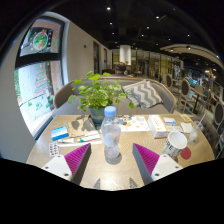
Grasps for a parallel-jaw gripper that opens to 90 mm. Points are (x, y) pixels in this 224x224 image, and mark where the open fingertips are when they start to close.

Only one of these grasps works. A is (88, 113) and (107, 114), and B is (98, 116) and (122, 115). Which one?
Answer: B

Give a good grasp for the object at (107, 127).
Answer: [[96, 120], [125, 118]]

